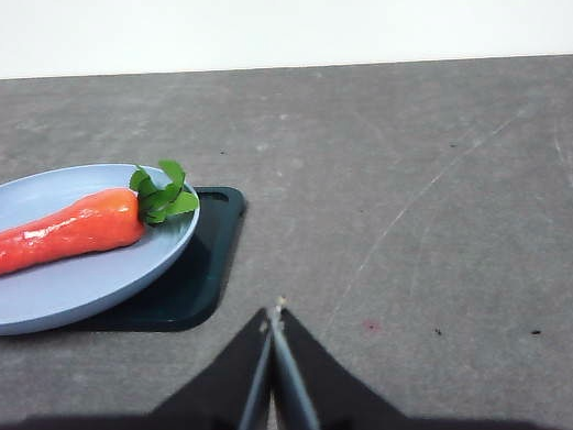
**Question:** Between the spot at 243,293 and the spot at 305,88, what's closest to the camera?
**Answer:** the spot at 243,293

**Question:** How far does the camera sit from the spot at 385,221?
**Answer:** 0.376 m

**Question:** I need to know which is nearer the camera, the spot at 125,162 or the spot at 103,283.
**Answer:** the spot at 103,283

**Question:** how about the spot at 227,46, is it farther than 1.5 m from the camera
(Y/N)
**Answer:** N

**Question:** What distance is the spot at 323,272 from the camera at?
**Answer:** 0.331 m

